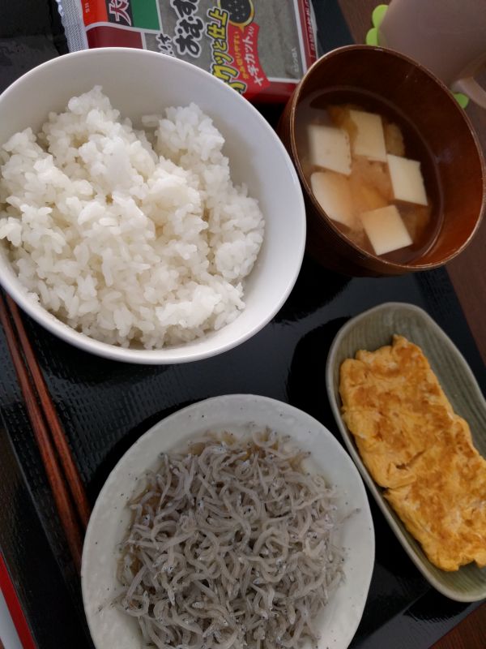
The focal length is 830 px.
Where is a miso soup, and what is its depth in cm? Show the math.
Pixel: (370, 174)
Edges: (317, 92), (422, 253)
Size in the image = √((422 − 317)² + (253 − 92)²) = 192 px
True size ≈ 11.2 cm
Distance from the camera = focal length × true size ÷ size in the image = 830 × 11.2 ÷ 192 = 48.4 cm
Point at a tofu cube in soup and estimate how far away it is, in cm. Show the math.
Pixel: (334, 195)
Edges: (319, 171), (351, 226)
Size in the image = √((351 − 319)² + (226 − 171)²) = 64 px
True size ≈ 3.6 cm
Distance from the camera = focal length × true size ÷ size in the image = 830 × 3.6 ÷ 64 = 46.7 cm
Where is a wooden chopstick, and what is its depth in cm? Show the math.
Pixel: (52, 419)
Edges: (8, 295), (86, 526)
Size in the image = √((86 − 8)² + (526 − 295)²) = 244 px
True size ≈ 11.8 cm
Distance from the camera = focal length × true size ÷ size in the image = 830 × 11.8 ÷ 244 = 40.1 cm
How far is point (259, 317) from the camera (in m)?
0.39
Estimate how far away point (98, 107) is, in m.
0.39
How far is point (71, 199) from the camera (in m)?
0.38
